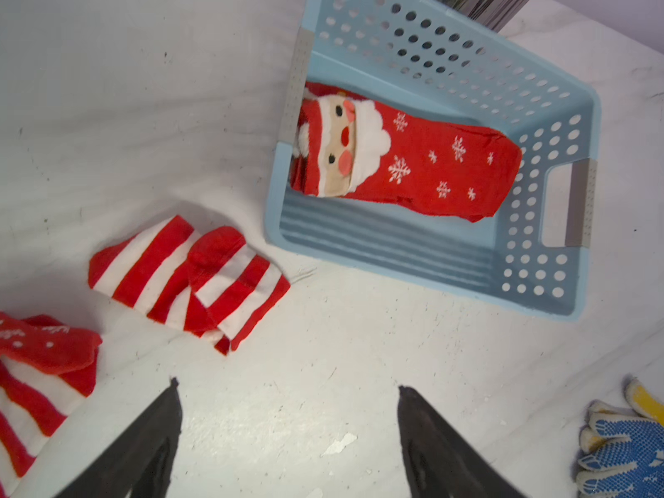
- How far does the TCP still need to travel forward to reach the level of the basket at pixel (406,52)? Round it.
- 25 centimeters
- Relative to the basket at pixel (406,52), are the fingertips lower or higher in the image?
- lower
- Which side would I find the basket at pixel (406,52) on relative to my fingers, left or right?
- right
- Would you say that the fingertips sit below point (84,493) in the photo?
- no
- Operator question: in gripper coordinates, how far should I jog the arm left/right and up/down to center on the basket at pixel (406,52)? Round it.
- right: 11 centimeters, up: 12 centimeters
